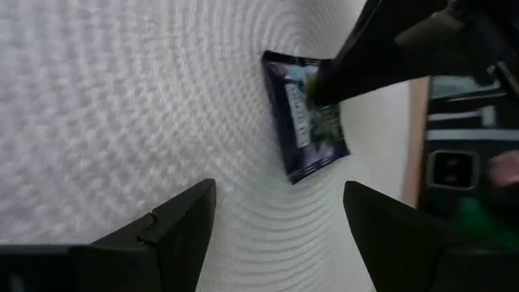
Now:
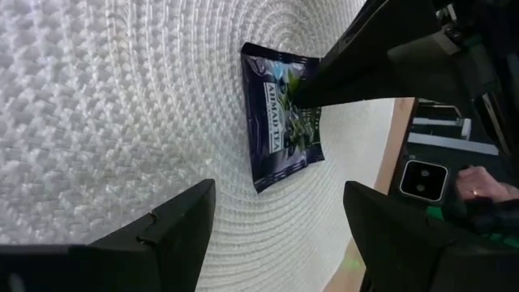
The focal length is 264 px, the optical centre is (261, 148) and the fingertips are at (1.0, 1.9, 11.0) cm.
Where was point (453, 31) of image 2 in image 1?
[456, 9]
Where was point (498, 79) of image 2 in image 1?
[510, 46]
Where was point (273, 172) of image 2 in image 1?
[304, 166]
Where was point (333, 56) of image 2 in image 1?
[344, 52]
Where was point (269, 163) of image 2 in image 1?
[300, 157]
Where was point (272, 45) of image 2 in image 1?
[288, 51]
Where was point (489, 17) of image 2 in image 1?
out of view
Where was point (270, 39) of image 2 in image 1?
[286, 45]
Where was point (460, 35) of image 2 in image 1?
[463, 12]
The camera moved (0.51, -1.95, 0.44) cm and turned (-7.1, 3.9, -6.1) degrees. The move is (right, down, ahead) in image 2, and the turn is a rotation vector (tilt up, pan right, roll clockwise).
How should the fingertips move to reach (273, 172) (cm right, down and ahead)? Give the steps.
In image 1: (304, 166)
Lens distortion: small
Without the rotation = (304, 166) rotated by (7.1, -3.9, 6.1) degrees = (285, 137)
Parallax in y = 137 - 172 = -35 px
Pixels from centre = 137 - 148 = -11 px
Depth = (focal length * move down - pixels from centre * move ahead) / parallax = (264 * (-1.95) - (-11) * 0.44) / (-35) = (-514.8 - (-4.84)) / (-35) = -509.96 / (-35) = 14.6 cm
Right of the camera = (x - centre x) * depth / focal length = (273 - 261) * 14.6 / 264 = 0.7 cm
Down from the camera = (y - centre y) * depth / focal length = (172 - 148) * 14.6 / 264 = 1.3 cm
From the fingertips = (right, down, depth) - fingertips = (0.7, 1.3, 14.6) - (1.0, 1.9, 11.0) = (-0.3, -0.6, 3.6) cm
Between the fingers? no
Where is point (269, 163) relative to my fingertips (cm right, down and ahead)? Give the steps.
In image 1: (300, 157)
Lens distortion: small
Without the rotation = (300, 157) rotated by (7.1, -3.9, 6.1) degrees = (282, 127)
Parallax in y = 127 - 163 = -36 px
Pixels from centre = 127 - 148 = -21 px
Depth = (focal length * move down - pixels from centre * move ahead) / parallax = (264 * (-1.95) - (-21) * 0.44) / (-36) = (-514.8 - (-9.24)) / (-36) = -505.56 / (-36) = 14.0 cm
Right of the camera = (x - centre x) * depth / focal length = (269 - 261) * 14.0 / 264 = 0.4 cm
Down from the camera = (y - centre y) * depth / focal length = (163 - 148) * 14.0 / 264 = 0.8 cm
From the fingertips = (right, down, depth) - fingertips = (0.4, 0.8, 14.0) - (1.0, 1.9, 11.0) = (-0.6, -1.1, 3.0) cm
Between the fingers? no
